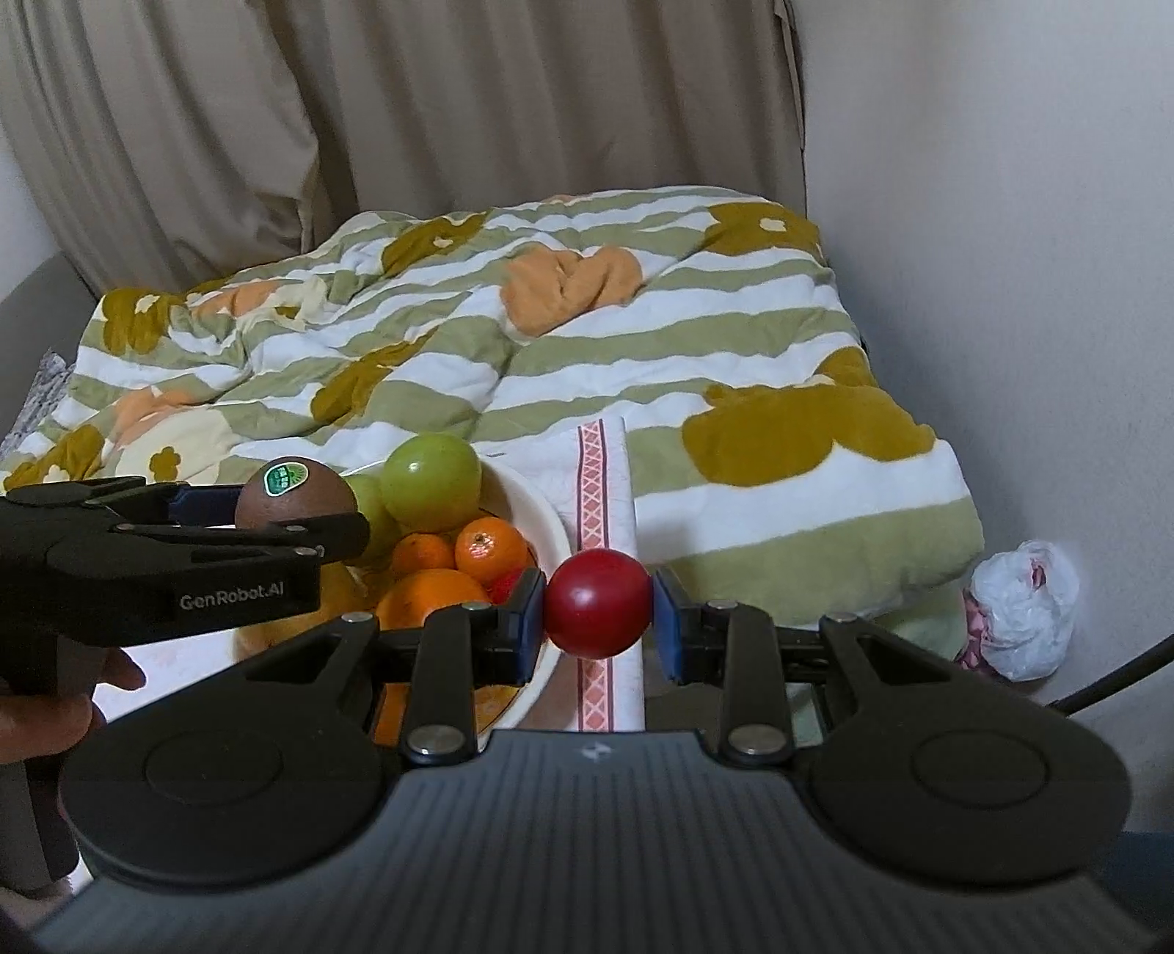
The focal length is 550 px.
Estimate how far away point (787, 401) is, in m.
0.477
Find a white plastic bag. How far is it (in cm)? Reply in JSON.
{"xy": [1025, 591], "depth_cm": 45.8}
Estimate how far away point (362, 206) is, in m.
1.234
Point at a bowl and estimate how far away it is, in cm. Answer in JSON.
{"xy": [511, 498], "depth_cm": 29.6}
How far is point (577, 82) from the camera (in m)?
1.053
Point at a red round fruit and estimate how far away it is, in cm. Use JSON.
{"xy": [596, 607], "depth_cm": 12.8}
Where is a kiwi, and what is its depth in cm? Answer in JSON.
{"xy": [291, 488], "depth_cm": 20.7}
